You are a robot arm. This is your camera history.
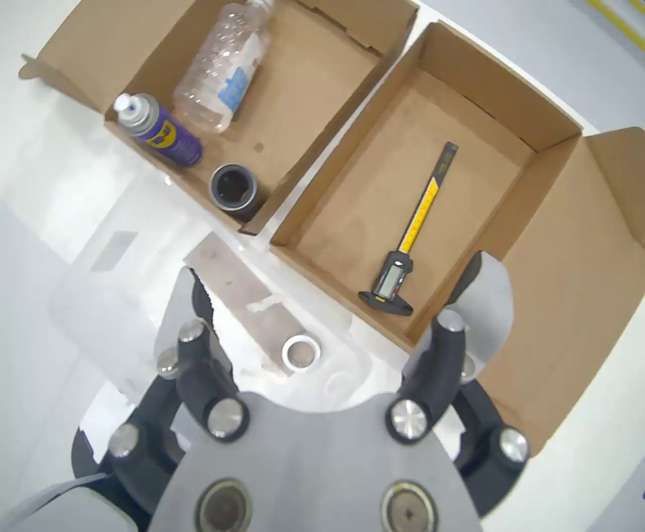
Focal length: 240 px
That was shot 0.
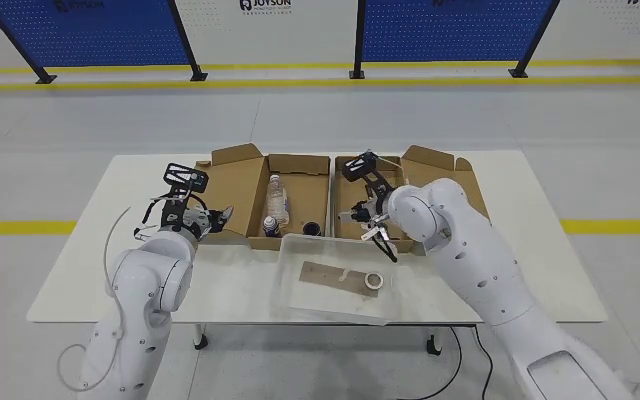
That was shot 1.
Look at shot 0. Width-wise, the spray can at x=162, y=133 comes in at 1.6 in.
